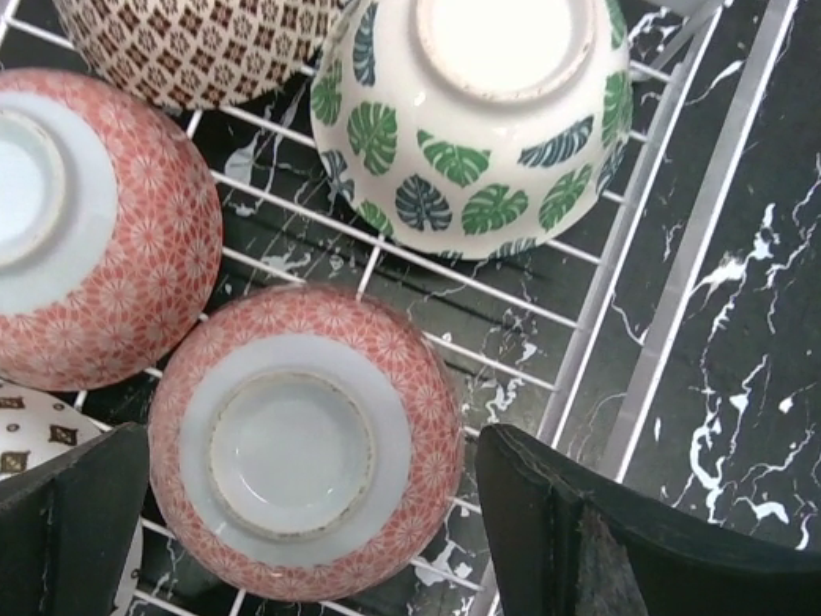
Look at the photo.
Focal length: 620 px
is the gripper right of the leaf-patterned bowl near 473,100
no

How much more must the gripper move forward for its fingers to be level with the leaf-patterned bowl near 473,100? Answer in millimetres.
96 millimetres

